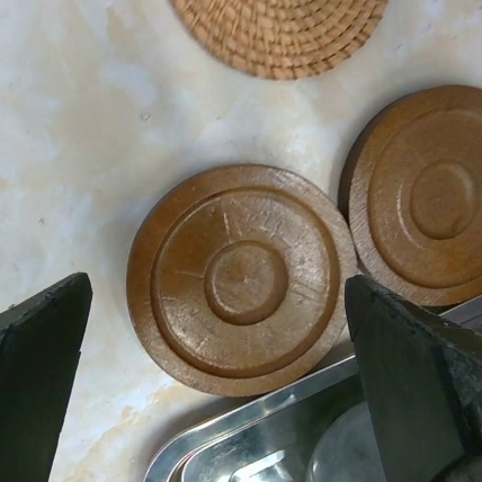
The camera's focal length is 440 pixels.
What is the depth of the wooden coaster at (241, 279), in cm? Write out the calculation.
Actual span: about 10.8 cm
Edges: (241, 166), (241, 395)
Apparent span = 395 - 166 = 229 px
Distance from the camera = focal length * actual span / apparent span = 440 * 10.8 / 229 = 20.8 cm
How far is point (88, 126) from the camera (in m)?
0.19
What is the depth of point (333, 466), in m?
0.19
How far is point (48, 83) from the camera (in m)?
0.18
